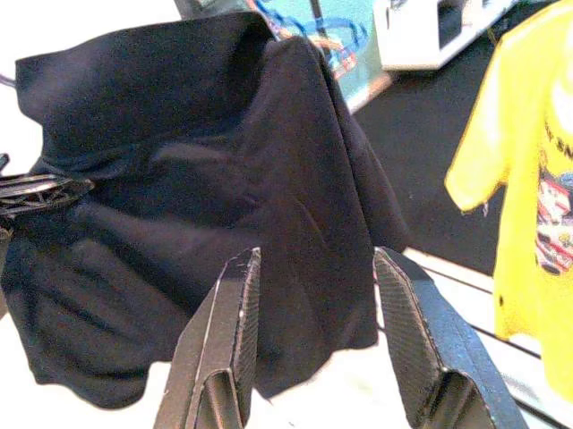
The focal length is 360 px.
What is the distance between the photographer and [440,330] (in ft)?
0.241

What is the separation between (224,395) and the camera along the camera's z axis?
0.219ft

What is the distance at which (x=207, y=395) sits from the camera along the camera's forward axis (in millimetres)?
67

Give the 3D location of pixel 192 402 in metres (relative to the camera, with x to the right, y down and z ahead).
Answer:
(-0.017, 0.036, 0.066)

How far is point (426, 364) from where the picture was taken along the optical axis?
71mm

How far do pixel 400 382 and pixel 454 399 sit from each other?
1.9cm

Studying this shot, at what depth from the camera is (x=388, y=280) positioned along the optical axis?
0.097m

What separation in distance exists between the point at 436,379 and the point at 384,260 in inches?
1.46

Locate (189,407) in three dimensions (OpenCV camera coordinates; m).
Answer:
(-0.018, 0.037, 0.067)

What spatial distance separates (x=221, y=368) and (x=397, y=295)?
0.046 meters

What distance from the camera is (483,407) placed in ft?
0.207

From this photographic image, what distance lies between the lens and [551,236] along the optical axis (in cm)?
41.4

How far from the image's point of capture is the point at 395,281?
92mm

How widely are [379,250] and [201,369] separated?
6.0 cm

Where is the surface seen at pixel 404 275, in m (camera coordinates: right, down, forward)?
(0.030, 0.017, 0.089)

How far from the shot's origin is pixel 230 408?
6.8 centimetres
